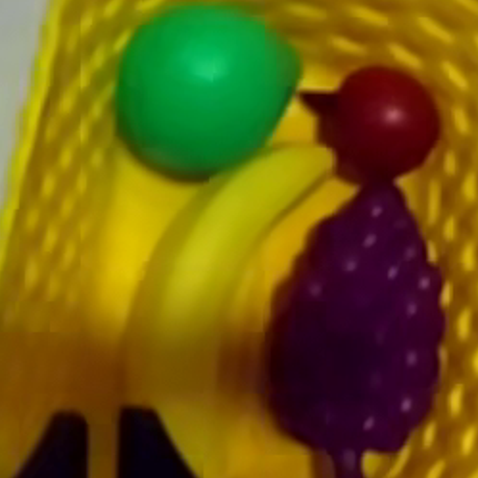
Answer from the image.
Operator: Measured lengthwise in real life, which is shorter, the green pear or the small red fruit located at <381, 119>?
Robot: the small red fruit
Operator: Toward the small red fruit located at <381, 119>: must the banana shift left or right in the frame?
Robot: right
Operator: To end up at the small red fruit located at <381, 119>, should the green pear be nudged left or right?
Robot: right
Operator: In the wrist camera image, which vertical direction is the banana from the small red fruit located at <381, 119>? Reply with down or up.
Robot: down
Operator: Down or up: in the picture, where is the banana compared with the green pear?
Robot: down
